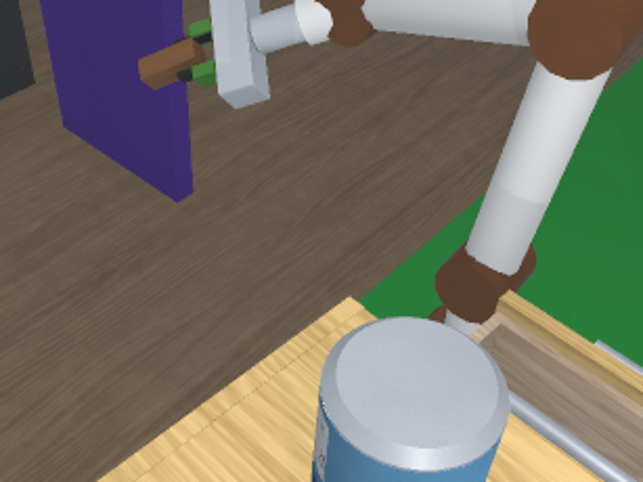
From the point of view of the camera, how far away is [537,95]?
69.4 centimetres

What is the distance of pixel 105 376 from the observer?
193.7 centimetres

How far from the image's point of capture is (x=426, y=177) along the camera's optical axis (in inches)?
100.60

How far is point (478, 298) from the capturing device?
0.84 metres

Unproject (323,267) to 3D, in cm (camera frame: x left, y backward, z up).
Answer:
(-0.5, -224.4, -7.1)

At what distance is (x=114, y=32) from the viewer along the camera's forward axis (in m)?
2.17

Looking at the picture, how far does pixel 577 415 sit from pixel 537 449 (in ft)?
0.67

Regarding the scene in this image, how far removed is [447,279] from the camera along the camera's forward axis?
2.803 feet

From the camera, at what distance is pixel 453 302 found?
0.87 m

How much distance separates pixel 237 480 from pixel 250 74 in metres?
0.64

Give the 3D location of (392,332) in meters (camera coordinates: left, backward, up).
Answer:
(-0.021, -0.244, -0.027)

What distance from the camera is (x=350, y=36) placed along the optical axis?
2.986ft
